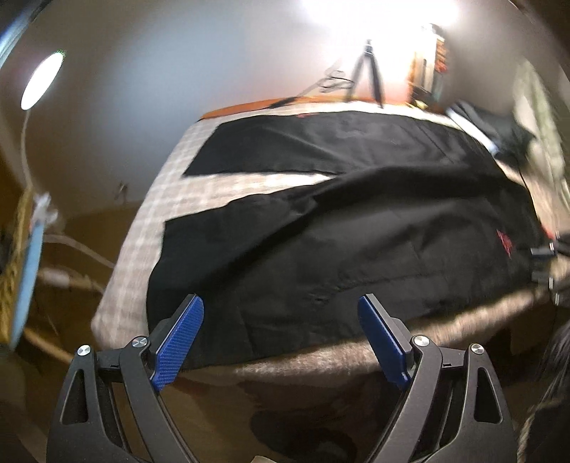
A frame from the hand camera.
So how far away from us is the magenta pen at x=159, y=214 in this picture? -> magenta pen not found
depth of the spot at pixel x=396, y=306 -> around 16.6 cm
